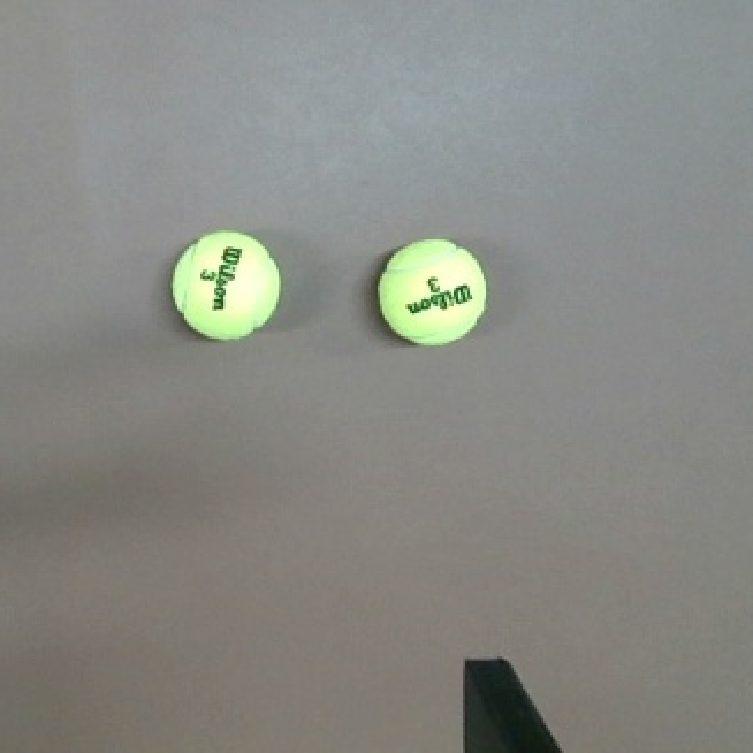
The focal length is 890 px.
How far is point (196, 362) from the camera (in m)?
0.616
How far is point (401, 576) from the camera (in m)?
0.647
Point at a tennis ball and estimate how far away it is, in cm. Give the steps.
Pixel: (226, 279)
Edge pixels: (196, 240), (255, 328)
Size in pixels = √((255 − 196)² + (328 − 240)²) = 106 px
Real size ≈ 6.6 cm
Depth = focal length × real size ÷ size in pixels = 890 × 6.6 ÷ 106 = 55.4 cm
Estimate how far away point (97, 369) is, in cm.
61.5
